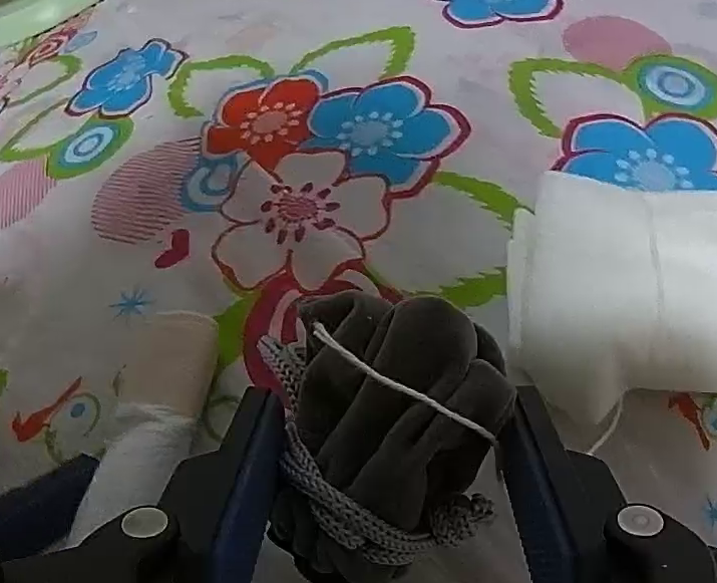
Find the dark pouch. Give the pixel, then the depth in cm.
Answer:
(396, 414), 10.8 cm

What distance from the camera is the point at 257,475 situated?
0.323 ft

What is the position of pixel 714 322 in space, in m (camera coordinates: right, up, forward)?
(0.088, -0.009, 0.135)

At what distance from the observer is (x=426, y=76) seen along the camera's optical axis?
26.6cm

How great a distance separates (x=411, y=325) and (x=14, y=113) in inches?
13.54

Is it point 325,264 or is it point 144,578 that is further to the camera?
point 325,264

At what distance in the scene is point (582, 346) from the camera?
0.140 metres

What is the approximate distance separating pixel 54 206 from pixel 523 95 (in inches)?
8.51

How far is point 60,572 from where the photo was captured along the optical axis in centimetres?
7.2

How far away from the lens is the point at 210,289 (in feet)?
0.685

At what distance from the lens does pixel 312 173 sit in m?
0.238

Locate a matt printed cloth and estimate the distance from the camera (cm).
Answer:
(597, 43), 26.3 cm

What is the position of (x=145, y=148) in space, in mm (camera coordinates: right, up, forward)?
(-101, 66, 275)

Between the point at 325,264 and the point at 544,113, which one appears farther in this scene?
the point at 544,113

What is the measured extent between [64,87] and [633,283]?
1.146 feet

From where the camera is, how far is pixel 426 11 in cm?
30.9

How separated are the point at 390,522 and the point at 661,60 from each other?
244 millimetres

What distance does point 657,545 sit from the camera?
0.231 ft

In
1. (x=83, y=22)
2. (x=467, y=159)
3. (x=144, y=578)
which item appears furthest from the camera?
(x=83, y=22)
